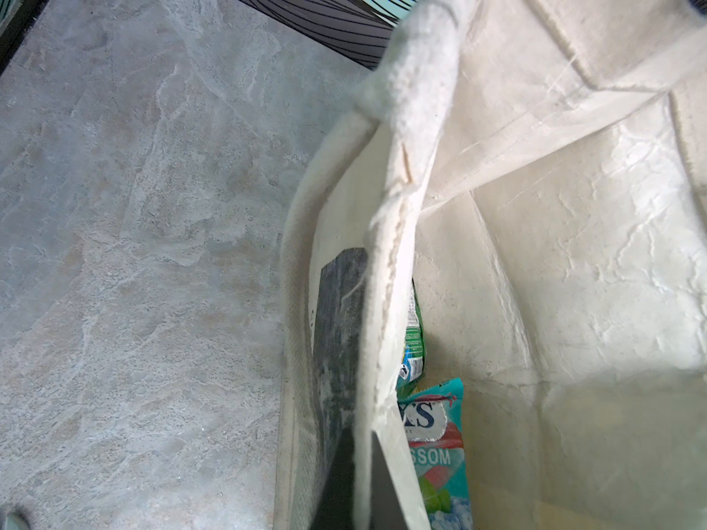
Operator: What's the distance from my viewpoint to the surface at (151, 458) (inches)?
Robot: 9.5 in.
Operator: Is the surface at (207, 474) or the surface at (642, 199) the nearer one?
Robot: The surface at (642, 199).
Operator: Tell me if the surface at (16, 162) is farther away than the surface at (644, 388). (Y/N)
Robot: Y.
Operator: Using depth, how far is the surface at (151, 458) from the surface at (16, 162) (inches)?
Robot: 10.5 in.
